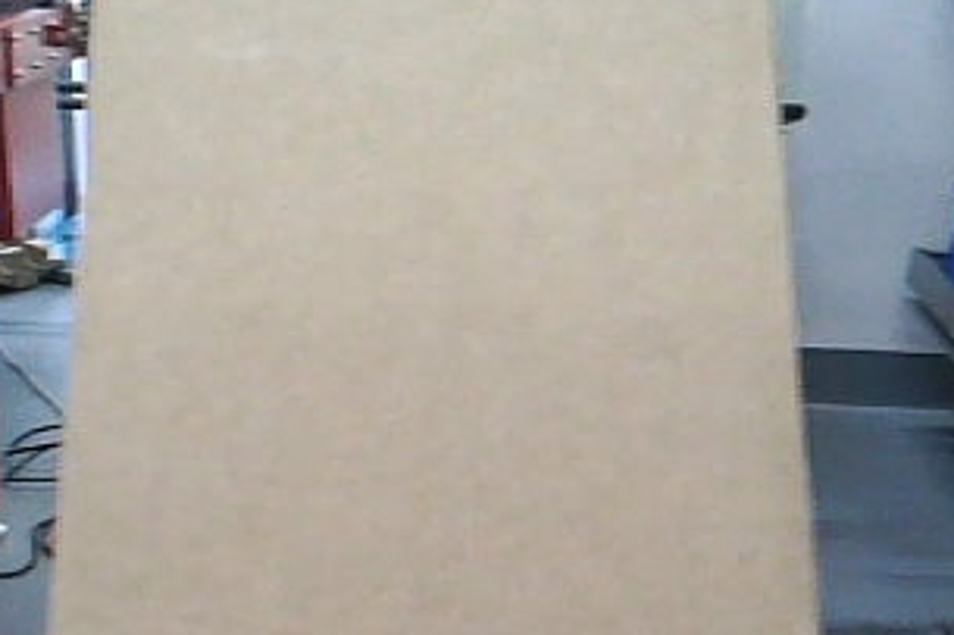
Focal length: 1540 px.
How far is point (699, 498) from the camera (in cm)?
9.0
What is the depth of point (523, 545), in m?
0.089
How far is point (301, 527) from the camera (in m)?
0.089
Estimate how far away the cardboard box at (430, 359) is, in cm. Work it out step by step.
Physical size ~ 4.2 cm
Edges: (76, 359), (796, 359)
Apparent size = 796 - 76 = 720 px
Depth = focal length * physical size / apparent size = 1540 * 4.2 / 720 = 9.0 cm
